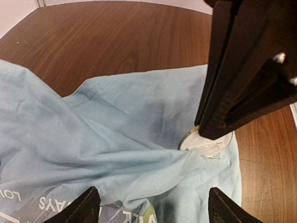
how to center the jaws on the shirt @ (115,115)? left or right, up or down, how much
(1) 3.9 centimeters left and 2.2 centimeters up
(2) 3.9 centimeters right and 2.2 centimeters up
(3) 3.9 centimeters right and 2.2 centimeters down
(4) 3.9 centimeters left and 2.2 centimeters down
1
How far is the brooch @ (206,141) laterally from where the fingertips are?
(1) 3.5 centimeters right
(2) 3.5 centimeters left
1
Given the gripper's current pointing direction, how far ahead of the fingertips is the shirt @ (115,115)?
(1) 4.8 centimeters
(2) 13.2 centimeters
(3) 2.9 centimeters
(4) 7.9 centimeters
4
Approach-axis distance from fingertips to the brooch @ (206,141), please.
2.1 centimeters.
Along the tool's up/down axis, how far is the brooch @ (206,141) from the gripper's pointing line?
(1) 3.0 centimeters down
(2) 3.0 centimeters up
2
